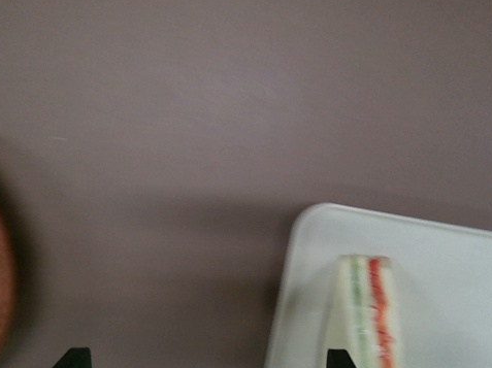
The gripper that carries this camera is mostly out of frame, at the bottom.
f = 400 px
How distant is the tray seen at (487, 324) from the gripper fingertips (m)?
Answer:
About 0.369 m
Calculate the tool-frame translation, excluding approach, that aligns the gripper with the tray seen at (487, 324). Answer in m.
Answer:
Right 0.268 m, then down 0.090 m
